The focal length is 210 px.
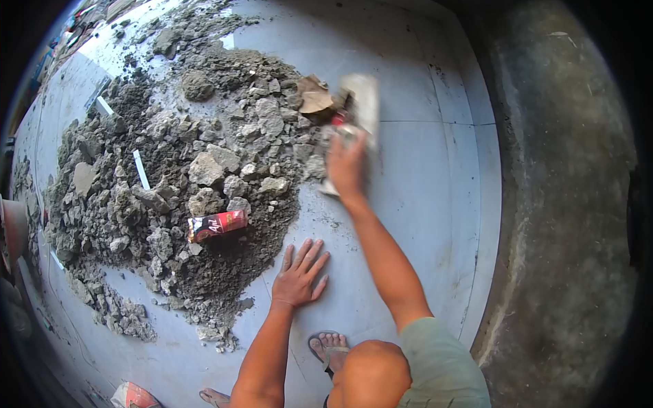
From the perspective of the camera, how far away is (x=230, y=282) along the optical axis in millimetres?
407

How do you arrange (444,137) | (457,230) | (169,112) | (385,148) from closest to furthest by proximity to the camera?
(169,112) < (385,148) < (444,137) < (457,230)

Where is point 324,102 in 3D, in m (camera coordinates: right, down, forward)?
(-0.003, -0.202, 0.385)

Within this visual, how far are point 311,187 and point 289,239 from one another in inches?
4.83

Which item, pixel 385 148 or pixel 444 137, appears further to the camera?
pixel 444 137

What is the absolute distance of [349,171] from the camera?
0.355m

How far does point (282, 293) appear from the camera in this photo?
44.1cm

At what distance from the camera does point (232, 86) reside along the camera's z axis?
1.192 feet

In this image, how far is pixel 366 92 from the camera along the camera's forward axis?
423 mm

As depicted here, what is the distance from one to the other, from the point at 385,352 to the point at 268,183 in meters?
0.350

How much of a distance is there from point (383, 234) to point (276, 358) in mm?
280

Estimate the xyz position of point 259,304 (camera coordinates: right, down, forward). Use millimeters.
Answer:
(-162, 243, 453)

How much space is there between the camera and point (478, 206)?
66.6cm

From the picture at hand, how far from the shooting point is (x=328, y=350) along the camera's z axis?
19.07 inches

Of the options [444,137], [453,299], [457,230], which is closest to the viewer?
[444,137]

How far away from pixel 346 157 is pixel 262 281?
1.078 feet

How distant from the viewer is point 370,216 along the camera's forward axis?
35.2 cm

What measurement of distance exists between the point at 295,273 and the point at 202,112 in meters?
0.404

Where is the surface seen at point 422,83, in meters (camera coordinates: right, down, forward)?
(0.294, -0.375, 0.524)

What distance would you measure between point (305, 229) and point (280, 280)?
5.06 inches

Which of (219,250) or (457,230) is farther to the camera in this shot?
(457,230)

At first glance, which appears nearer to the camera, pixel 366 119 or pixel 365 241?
pixel 365 241

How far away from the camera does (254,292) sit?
17.57 inches
